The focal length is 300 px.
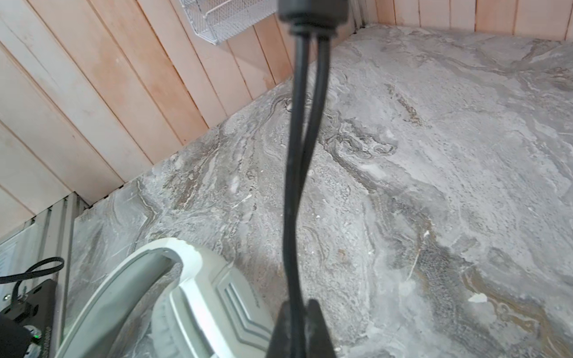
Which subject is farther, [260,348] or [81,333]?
[81,333]

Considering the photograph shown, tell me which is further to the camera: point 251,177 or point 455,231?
point 251,177

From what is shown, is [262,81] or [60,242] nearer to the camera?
[60,242]

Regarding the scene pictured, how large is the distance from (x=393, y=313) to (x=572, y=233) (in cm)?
15.2

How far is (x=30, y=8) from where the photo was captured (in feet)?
1.491

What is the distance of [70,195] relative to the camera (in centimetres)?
59.3

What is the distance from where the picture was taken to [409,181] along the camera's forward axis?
0.321m

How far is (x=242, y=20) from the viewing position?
0.471 metres

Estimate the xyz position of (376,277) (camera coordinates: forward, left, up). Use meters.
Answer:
(0.267, -0.078, -0.079)

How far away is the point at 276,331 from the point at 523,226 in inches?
10.36

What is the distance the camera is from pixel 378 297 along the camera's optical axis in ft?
0.840

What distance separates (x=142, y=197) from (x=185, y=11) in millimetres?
315

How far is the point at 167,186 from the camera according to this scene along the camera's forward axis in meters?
0.490

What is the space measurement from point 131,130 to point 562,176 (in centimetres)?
65.8

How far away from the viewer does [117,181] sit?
630mm

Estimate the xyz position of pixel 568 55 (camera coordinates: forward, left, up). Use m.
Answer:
(0.358, -0.363, 0.149)

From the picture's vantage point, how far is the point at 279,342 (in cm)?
7.5
